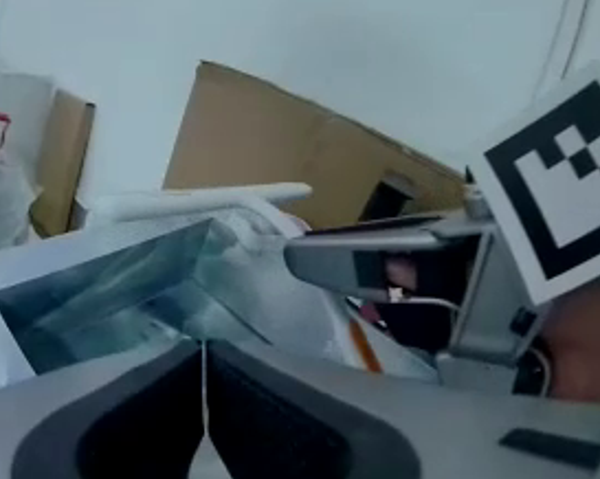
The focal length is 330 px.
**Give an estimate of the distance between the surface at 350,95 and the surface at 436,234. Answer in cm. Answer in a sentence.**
The surface at 436,234 lies at a distance from the surface at 350,95 of about 45.6 cm.

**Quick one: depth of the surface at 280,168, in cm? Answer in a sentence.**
The surface at 280,168 lies at roughly 59.5 cm from the camera.

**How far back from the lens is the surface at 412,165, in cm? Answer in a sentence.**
From the viewpoint of this photo, the surface at 412,165 is 51.3 cm away.

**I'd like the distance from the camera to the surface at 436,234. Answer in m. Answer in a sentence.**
Measured from the camera, the surface at 436,234 is 0.151 m away.

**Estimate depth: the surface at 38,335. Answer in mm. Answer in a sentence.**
The distance between the lens and the surface at 38,335 is 292 mm.

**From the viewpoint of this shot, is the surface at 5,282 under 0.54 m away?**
Yes

